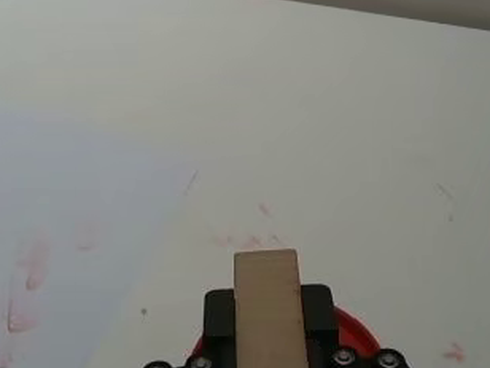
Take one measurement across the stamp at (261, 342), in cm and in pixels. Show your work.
True span ≈ 1.6 cm
Opposite edges: (236, 344), (305, 341)
Apparent span = √((305 − 236)² + (344 − 341)²) = 69 px
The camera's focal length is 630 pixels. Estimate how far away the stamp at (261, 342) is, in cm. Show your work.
Depth = focal length × true span / apparent span = 630 × 1.6 / 69 = 14.6 cm
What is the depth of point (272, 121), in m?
0.315
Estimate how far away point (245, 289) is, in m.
0.157
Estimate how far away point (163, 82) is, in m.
0.327
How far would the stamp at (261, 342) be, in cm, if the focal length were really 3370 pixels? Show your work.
Depth = focal length × true span / apparent span = 3370 × 1.6 / 69 = 78.1 cm
